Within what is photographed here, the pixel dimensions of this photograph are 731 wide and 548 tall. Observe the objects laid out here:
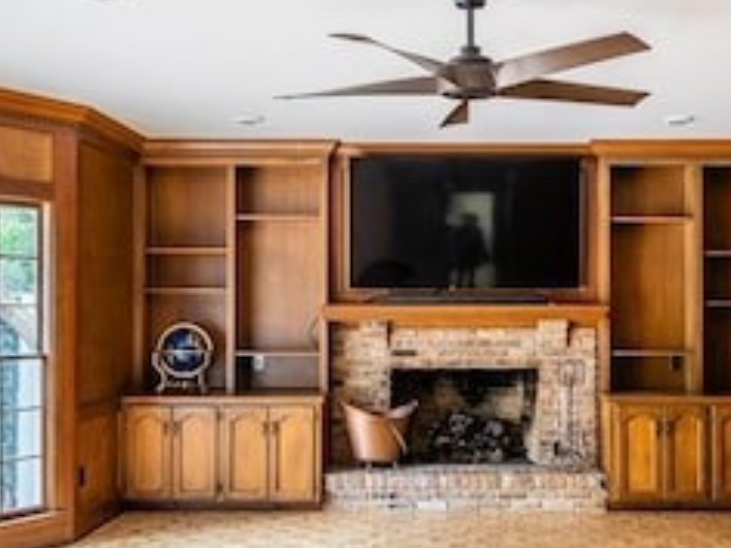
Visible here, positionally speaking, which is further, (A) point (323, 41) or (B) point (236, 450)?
(B) point (236, 450)

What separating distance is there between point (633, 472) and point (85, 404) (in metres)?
3.76

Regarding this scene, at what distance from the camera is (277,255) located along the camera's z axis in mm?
7083

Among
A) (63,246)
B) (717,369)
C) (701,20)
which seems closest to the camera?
(701,20)

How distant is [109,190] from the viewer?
6379 mm

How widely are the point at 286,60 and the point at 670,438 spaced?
3.71 meters

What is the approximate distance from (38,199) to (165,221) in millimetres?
1591

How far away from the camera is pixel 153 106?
5668mm

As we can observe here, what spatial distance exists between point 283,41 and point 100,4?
80cm

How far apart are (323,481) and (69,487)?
69.1 inches

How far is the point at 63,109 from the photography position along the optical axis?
5.59 meters

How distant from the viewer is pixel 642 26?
378 cm

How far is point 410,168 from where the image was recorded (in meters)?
6.70

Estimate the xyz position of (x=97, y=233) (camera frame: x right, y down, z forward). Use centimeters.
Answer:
(-176, -24, 616)

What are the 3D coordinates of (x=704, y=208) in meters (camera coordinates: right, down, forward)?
(2.63, -0.49, 6.67)

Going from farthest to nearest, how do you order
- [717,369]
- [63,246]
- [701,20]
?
[717,369], [63,246], [701,20]

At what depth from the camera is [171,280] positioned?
23.2 ft

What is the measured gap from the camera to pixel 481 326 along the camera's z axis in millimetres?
6718

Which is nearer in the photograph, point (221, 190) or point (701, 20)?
point (701, 20)

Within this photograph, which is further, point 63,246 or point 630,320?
point 630,320

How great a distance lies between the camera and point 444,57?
421 cm

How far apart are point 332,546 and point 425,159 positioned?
292 cm

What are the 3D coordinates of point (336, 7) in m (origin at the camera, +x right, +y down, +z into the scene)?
(-0.10, -1.05, 3.67)
